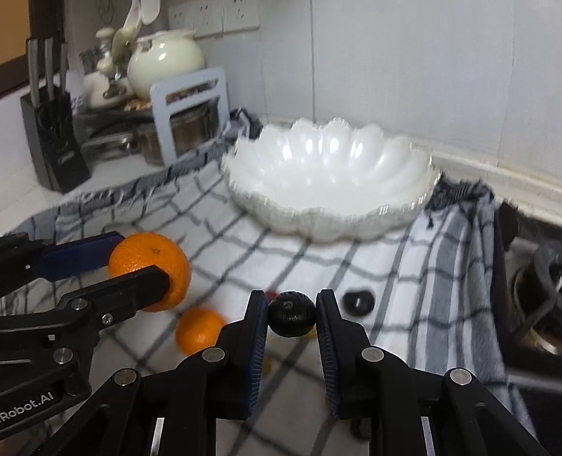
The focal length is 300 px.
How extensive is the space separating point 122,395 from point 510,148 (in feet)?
1.731

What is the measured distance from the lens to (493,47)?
284 millimetres

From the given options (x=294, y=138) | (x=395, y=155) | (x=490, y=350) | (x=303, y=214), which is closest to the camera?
(x=490, y=350)

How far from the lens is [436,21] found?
31.1 cm

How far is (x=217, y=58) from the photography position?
53.8 cm

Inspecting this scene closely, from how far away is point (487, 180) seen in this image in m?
0.392

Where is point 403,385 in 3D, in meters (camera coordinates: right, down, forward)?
(0.031, 0.041, 0.063)

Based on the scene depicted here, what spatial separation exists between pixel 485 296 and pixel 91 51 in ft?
2.617

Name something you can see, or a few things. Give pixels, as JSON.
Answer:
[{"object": "black gas hob burner", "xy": [560, 291]}]

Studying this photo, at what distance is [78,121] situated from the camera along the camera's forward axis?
0.599 meters

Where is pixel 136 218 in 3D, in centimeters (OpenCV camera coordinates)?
(-20.8, -1.3, 39.0)

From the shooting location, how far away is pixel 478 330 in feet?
0.590

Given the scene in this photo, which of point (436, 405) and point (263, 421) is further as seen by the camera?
point (263, 421)

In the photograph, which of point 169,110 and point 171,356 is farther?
point 169,110

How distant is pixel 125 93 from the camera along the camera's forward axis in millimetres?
531

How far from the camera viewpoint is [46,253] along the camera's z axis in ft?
0.385

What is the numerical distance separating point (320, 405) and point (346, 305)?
9.1 cm

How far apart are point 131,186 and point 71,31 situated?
57.3 centimetres
